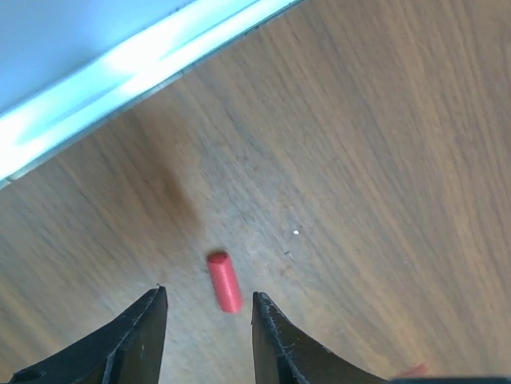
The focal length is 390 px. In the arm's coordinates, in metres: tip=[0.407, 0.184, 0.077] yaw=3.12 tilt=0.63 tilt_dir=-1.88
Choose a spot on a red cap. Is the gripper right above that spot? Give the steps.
Red cap: pixel (225, 281)
Where the gripper would land: (188, 254)
Offset right in the image ~ 0.018 m
Offset up in the image ~ -0.014 m
Image right, in the arm's axes = (cos(yaw), sin(yaw)) = (cos(3.12), sin(3.12)) = (-1.000, 0.022)
Image up, in the arm's axes = (-sin(yaw), cos(yaw)) = (-0.022, -1.000)
Move = offset right * image right + offset up * image up = 0.018 * (-1.000, 0.022) + (-0.014) * (-0.022, -1.000) = (-0.018, 0.014) m
Goal = tip + move = (0.407, 0.184) + (-0.018, 0.014) = (0.389, 0.198) m
Length of the move = sqrt((-0.018)**2 + 0.014**2) = 0.023 m
Lined up (within 0.02 m)? 0.023 >= 0.02, so no
